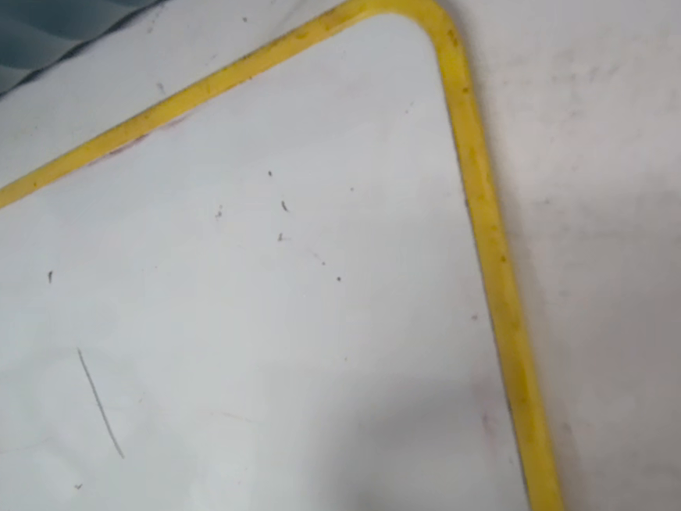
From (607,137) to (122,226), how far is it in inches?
5.10

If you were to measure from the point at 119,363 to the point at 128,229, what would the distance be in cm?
3.5

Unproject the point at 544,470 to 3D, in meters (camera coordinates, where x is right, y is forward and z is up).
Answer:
(0.040, 0.095, -0.039)

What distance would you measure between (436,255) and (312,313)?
33 mm

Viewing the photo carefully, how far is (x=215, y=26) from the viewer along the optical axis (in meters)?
0.150

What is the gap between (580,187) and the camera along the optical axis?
0.098 meters

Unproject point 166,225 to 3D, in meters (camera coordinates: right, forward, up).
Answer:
(-0.046, 0.151, 0.007)

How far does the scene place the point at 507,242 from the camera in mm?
104

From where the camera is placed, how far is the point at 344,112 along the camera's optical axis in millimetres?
126

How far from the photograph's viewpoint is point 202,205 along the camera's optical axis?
5.71 inches

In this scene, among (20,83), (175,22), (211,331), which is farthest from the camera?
(20,83)

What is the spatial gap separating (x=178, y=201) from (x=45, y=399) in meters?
0.072

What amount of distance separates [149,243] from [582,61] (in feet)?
0.384

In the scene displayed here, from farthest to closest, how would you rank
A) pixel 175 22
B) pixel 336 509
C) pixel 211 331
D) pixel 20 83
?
pixel 20 83, pixel 175 22, pixel 211 331, pixel 336 509

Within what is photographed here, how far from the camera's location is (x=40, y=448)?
0.166 metres

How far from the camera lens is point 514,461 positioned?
3.85 inches

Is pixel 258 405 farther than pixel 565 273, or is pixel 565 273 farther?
pixel 258 405

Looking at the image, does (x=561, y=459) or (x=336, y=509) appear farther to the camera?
(x=336, y=509)

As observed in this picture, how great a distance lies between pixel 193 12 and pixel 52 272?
0.084 m

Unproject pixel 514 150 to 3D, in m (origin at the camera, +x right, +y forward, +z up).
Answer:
(0.036, 0.105, 0.020)

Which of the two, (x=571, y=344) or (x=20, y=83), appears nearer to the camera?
(x=571, y=344)

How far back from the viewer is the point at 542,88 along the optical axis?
104 mm

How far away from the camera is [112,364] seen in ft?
0.509
